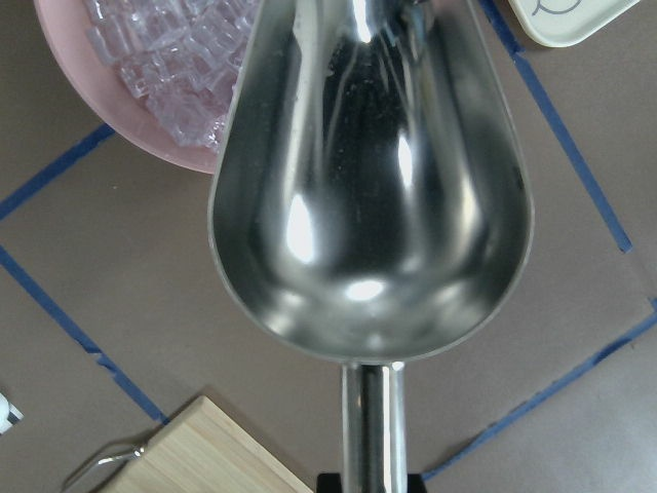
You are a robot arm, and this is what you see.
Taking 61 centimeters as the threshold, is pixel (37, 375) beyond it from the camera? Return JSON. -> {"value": false}
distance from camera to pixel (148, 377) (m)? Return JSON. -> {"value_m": 0.384}
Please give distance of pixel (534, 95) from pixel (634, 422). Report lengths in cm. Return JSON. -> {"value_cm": 32.1}
